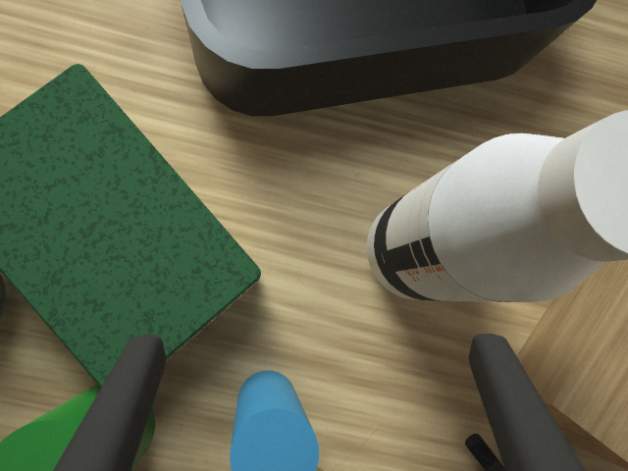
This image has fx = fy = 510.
(1) Please find the distance between the bolt at 483,453 and the gripper's fingertips. I need it in centimetres.
Solution: Close to 15.7 cm.
(2) Checking alignment with the sponge at 107,228: does the arm go left or right?
Solution: My answer: left.
(3) left/right distance from the fingertips to the block at 586,362
I need it in centimetres.
Solution: Something like 10.6 cm to the right.
(4) Lateral offset, tool tip to the spot at pixel 325,300? I need it in centimetres.
Solution: Roughly 0.4 cm to the right for the spot at pixel 325,300.
(5) Report fingertip-to-bottle at 510,220 range. I need it in centimetres.
Solution: Around 5.7 cm to the bottle at 510,220.
(6) How far away along the pointing direction is the cylinder at 272,427 from the gripper fingertips? I need it in centimetres.
Solution: Something like 1.9 cm.
(7) For the cylinder at 272,427, what's the left/right correction for the gripper? I need it in centimetres.
Solution: I'd say 1.3 cm to the left.
